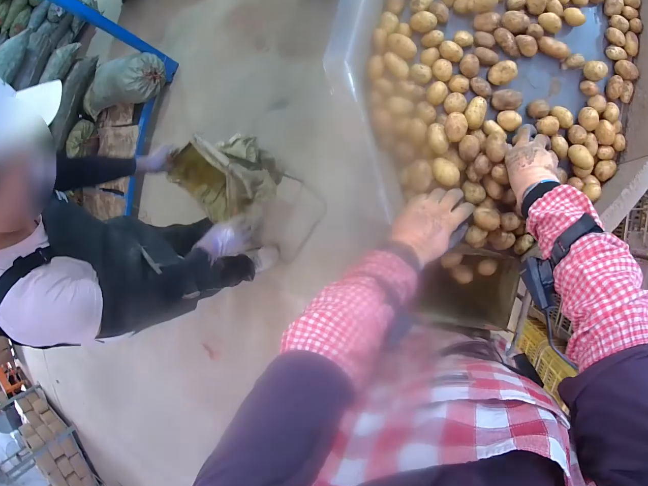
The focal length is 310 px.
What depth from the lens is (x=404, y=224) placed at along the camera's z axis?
1.547 ft

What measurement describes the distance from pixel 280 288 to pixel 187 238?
57.9 centimetres

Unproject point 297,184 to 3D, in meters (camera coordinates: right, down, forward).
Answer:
(-0.128, -0.268, 1.434)

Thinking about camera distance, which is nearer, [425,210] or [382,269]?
[382,269]

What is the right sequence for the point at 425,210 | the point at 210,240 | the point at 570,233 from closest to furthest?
the point at 570,233 → the point at 425,210 → the point at 210,240

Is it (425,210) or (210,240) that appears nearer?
(425,210)

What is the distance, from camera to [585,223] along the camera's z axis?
247 millimetres

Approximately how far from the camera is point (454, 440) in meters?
0.17

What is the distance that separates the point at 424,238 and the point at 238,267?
3.063ft

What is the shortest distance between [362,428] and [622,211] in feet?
1.66

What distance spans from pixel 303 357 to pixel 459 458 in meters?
0.18

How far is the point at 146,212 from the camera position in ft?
5.57

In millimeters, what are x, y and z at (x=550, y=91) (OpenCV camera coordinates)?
(383, -274, 396)

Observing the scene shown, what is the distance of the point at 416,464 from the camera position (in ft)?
0.52

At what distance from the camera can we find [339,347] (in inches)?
12.03

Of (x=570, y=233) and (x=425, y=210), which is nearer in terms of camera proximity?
(x=570, y=233)

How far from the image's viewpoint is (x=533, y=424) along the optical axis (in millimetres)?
163

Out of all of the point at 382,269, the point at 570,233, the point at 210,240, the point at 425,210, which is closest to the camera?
the point at 570,233

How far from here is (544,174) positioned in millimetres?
350

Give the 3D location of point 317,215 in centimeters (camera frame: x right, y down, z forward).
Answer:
(-3.1, -13.1, 149.9)

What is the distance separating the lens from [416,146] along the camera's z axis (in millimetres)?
481

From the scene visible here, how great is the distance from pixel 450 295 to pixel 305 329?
66.9cm

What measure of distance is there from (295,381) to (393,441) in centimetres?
11.1
